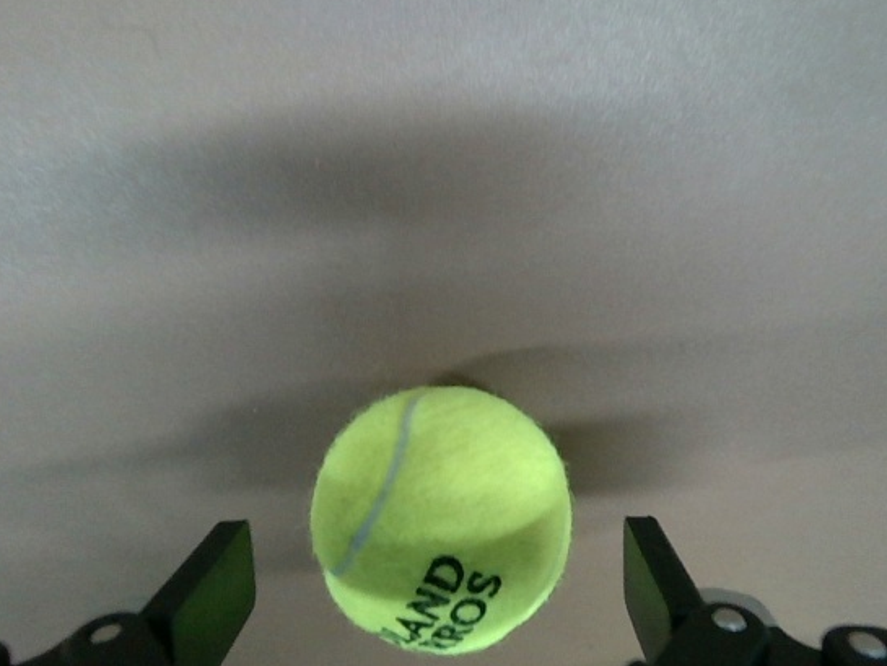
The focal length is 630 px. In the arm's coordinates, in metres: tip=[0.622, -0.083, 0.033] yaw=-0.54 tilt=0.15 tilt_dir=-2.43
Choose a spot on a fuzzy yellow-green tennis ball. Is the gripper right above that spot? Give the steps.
Fuzzy yellow-green tennis ball: pixel (441, 505)
Going straight down, the gripper lands at: (439, 533)
Offset right in the image ~ 0.002 m
Offset up in the image ~ 0.018 m
Image right, in the arm's axes = (cos(yaw), sin(yaw)) = (cos(-0.54), sin(-0.54)) = (0.858, -0.514)
Image up, in the arm's axes = (-sin(yaw), cos(yaw)) = (0.514, 0.858)
Move = offset right * image right + offset up * image up = 0.002 * (0.858, -0.514) + 0.018 * (0.514, 0.858) = (0.011, 0.014) m
New position = tip + move = (0.622, -0.083) + (0.011, 0.014) = (0.633, -0.069) m
Distance to move = sqrt(0.011**2 + 0.014**2) = 0.018 m
Lined up (within 0.02 m)? 0.018 < 0.02, so yes
